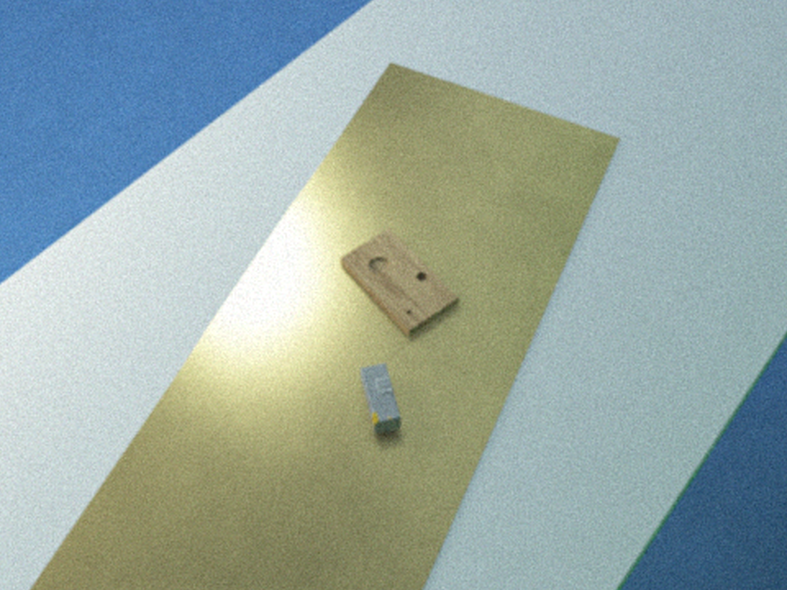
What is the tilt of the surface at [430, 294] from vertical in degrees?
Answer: about 90 deg
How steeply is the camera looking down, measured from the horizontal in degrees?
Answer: about 55 deg
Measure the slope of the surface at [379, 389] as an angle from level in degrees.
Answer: about 0 deg
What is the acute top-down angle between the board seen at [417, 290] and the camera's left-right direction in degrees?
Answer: about 51 deg
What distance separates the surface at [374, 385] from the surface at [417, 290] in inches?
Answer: about 4 inches
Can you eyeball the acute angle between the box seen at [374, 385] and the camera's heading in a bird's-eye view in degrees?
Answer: about 15 deg
